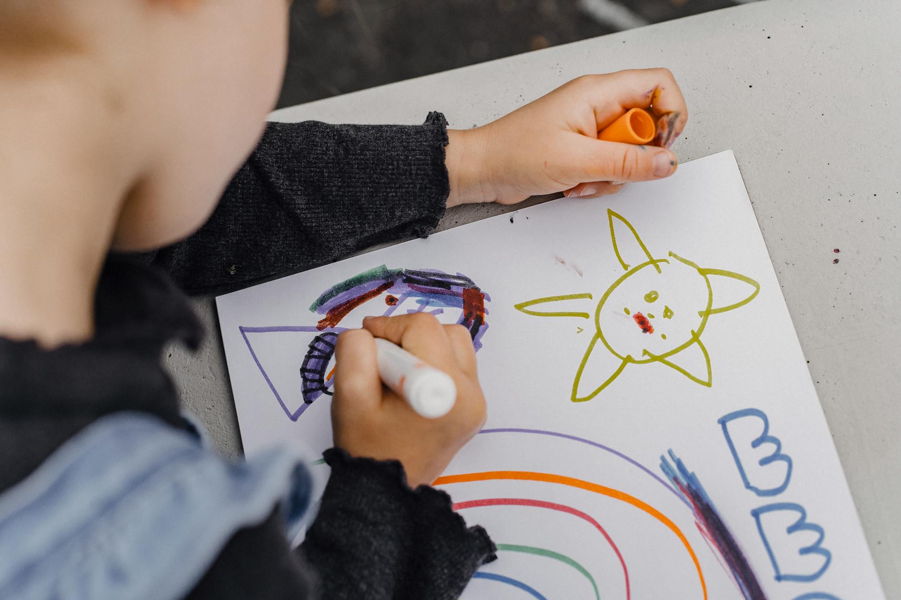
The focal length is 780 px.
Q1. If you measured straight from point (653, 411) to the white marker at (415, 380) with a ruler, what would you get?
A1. around 15.0 centimeters

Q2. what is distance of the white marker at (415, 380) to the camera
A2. around 31.4 centimeters

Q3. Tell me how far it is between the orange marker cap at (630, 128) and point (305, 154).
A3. around 17.4 centimeters

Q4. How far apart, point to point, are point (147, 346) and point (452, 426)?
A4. around 13.7 centimeters

